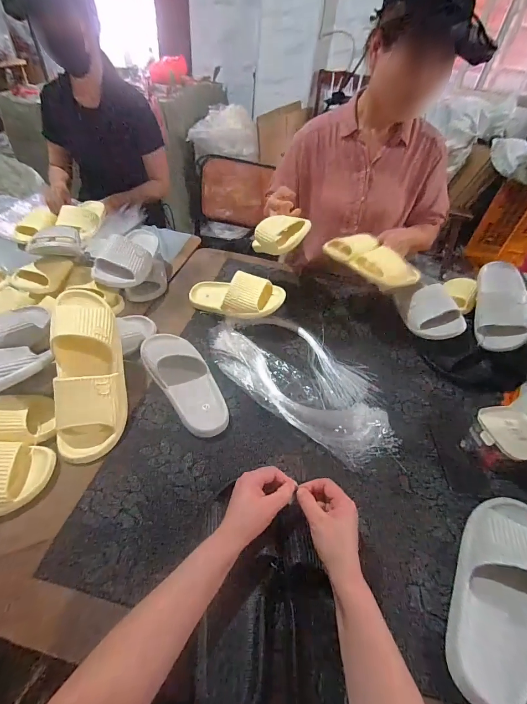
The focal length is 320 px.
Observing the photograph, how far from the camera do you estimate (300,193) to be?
965mm

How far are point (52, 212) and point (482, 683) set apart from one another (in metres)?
1.409

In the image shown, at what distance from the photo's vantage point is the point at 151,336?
2.432 feet

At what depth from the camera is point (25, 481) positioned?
0.503 m

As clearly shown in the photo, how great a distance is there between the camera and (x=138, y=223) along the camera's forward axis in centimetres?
112.3

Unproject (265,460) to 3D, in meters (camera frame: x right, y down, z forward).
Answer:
(0.003, 0.195, 0.586)

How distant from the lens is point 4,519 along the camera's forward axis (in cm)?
46.6

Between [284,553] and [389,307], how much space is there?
2.082 feet

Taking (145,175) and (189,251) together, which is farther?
(145,175)

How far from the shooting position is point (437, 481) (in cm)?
58.8

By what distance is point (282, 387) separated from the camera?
0.689m

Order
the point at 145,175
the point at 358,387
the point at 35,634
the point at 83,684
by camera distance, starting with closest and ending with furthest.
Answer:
the point at 83,684 < the point at 35,634 < the point at 358,387 < the point at 145,175

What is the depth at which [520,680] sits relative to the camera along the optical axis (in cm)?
39.0

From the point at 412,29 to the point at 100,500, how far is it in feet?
3.441

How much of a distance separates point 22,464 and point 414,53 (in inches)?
42.08

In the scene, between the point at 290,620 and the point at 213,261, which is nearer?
the point at 290,620

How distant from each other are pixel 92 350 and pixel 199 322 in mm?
295

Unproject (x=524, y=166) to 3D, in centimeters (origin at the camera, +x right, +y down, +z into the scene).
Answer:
(163.6, -116.1, 203.6)

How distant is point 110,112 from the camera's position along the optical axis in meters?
1.102

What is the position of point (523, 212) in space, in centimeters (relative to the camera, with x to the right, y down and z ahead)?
(176.0, -94.3, 219.9)

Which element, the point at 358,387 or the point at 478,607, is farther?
the point at 358,387

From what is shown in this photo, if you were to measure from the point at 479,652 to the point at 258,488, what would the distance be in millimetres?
335

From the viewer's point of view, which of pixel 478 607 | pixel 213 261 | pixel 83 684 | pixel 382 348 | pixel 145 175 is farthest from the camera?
pixel 145 175
